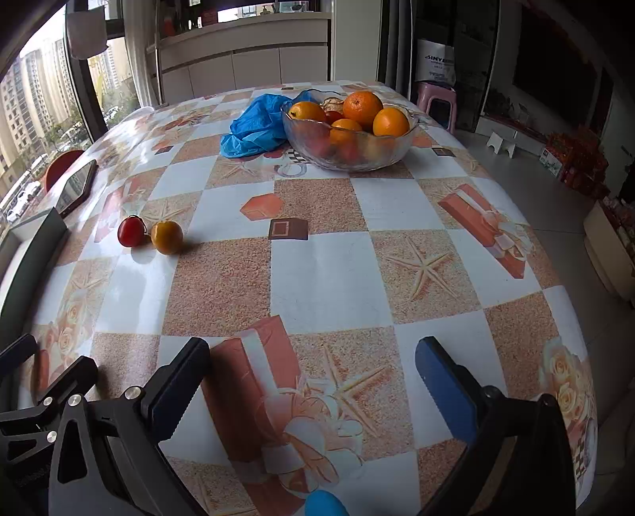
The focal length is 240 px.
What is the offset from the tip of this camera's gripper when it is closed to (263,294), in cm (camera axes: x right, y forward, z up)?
(-2.7, 0.2, 2.4)

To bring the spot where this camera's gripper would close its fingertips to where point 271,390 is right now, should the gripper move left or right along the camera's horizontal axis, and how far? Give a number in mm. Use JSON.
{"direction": "left", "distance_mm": 19}

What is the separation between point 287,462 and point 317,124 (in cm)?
20.0

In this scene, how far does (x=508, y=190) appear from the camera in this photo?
3.836 ft

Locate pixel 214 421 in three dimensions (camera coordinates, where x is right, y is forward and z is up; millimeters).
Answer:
(-45, 91, -69)

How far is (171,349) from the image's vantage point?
0.360 ft

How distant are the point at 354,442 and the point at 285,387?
0.041 m

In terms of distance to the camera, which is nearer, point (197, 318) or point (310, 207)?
point (197, 318)

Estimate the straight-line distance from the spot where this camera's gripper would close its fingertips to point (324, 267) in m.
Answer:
0.041

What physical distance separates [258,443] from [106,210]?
0.261m

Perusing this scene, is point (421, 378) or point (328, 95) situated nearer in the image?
point (421, 378)

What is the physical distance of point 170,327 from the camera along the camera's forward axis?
11.7 cm

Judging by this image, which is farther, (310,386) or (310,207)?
(310,207)

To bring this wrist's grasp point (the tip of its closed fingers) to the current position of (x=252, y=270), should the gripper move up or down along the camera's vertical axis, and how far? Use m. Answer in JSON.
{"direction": "up", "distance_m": 0.037}

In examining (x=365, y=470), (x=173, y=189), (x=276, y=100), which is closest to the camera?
(x=365, y=470)

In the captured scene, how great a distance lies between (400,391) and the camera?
0.325ft

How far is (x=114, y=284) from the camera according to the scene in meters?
0.134

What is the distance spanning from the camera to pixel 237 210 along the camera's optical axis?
0.172m

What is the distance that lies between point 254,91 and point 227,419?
0.563 metres

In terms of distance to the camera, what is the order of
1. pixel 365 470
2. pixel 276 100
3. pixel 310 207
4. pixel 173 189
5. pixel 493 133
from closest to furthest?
pixel 365 470, pixel 310 207, pixel 173 189, pixel 276 100, pixel 493 133

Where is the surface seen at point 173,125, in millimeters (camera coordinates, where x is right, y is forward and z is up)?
(-242, 321, 255)

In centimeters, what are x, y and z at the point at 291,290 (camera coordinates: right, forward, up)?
(-1.1, 13.2, -1.0)

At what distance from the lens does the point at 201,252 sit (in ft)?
0.486

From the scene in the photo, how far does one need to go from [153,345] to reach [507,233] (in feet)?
0.862

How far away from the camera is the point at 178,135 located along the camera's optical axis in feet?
0.934

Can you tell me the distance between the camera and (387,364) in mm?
107

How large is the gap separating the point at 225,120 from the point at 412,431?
41.2cm
